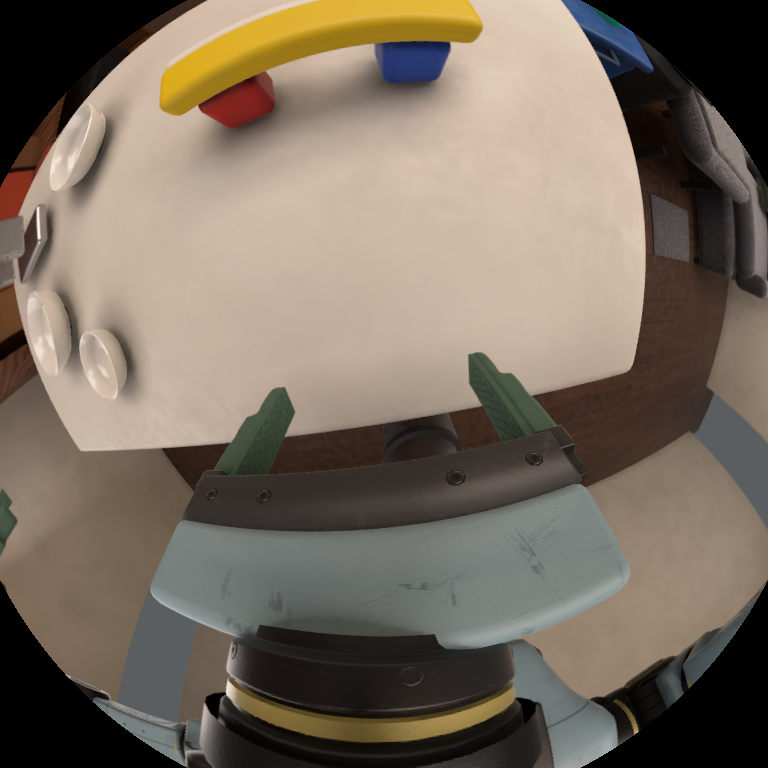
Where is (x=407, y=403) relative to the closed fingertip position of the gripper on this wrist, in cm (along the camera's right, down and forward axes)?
(2.9, 1.9, 11.0)

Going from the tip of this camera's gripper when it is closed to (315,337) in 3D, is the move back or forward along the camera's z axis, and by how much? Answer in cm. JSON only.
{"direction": "forward", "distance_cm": 7.5}

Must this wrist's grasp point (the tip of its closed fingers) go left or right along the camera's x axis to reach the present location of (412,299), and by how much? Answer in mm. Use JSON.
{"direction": "right", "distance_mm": 29}

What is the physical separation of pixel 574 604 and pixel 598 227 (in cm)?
30.7

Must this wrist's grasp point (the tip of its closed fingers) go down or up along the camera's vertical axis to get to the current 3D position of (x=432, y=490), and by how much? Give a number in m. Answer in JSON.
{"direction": "down", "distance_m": 0.024}

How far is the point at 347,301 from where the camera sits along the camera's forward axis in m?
0.21

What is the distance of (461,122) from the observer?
0.13m

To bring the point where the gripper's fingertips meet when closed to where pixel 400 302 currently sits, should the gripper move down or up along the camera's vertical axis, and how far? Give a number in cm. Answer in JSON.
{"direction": "up", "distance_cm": 7.0}

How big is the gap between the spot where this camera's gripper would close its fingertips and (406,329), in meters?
0.09

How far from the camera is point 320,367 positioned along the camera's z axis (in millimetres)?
242

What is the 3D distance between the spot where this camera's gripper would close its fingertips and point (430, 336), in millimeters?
99

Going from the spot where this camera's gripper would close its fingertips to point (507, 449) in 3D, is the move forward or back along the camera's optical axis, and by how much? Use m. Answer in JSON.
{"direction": "back", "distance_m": 0.092}

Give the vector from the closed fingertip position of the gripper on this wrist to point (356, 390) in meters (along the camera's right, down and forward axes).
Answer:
(-0.022, 0.006, 0.102)

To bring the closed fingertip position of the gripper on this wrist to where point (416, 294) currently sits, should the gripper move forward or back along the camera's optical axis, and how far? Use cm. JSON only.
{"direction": "forward", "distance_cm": 5.7}

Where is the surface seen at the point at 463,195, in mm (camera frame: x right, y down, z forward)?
(65, -154, 167)

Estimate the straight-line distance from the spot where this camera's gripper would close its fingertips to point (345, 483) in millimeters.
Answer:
94

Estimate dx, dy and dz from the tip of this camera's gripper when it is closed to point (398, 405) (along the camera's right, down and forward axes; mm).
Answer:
(19, 21, 111)

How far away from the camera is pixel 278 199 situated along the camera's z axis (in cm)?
16.5

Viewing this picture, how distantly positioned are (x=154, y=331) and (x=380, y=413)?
11.13 inches

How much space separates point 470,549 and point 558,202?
0.28 meters
